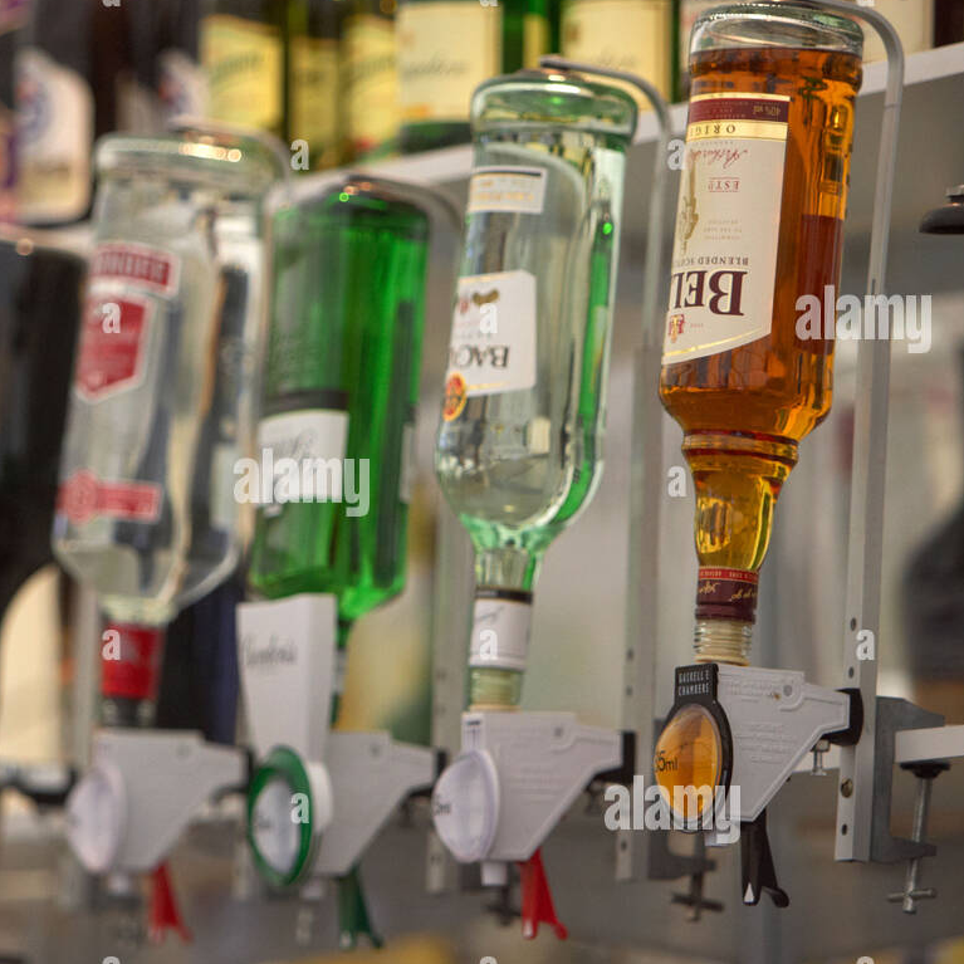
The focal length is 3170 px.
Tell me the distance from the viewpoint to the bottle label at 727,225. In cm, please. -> 128.3 cm
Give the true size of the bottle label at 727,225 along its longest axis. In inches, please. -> 4.2 in
